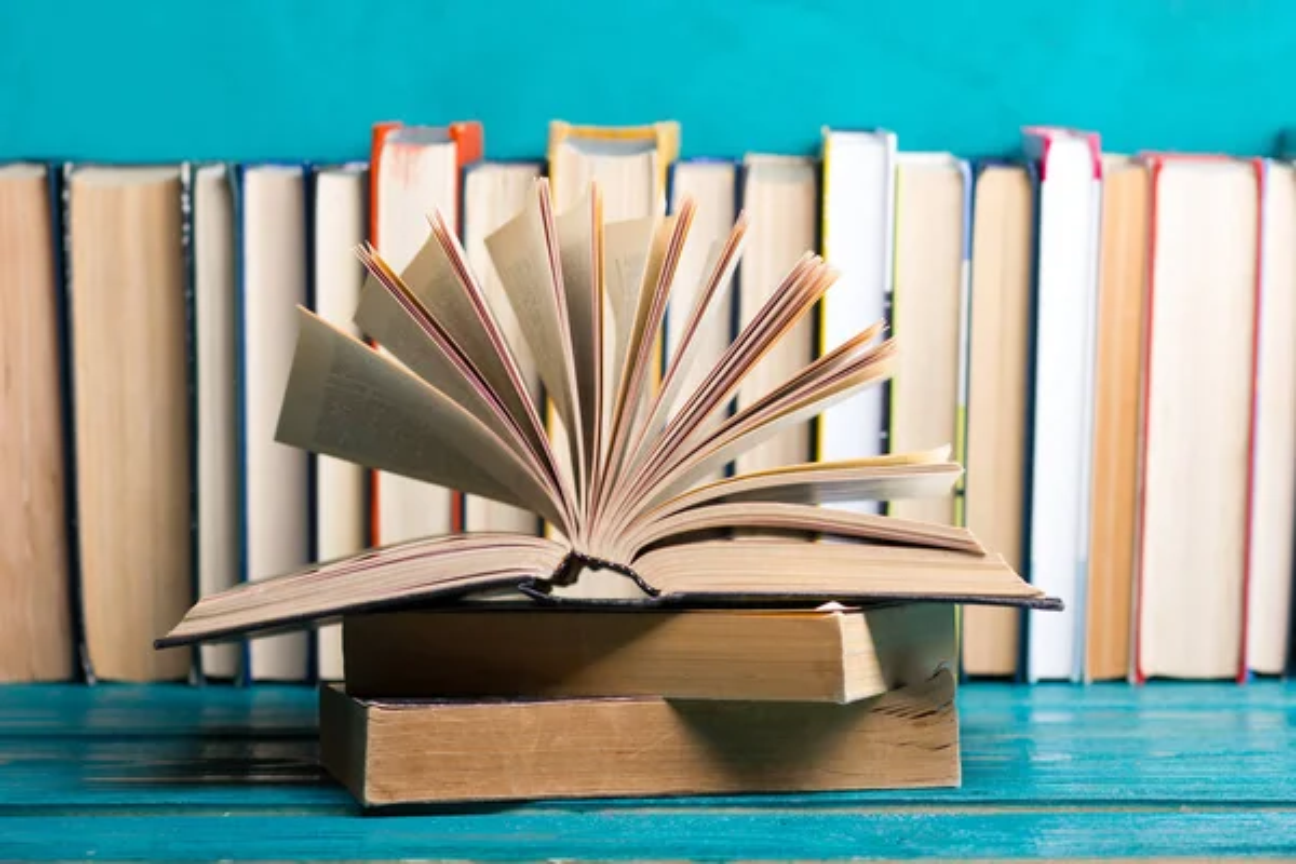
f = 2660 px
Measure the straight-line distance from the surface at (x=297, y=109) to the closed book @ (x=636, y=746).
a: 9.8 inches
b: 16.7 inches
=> b
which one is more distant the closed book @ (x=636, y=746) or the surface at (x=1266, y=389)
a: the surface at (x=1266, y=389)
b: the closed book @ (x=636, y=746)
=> a
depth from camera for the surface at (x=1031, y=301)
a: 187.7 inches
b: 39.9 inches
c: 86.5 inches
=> b
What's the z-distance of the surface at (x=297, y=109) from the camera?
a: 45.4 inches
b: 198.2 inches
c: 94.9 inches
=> a
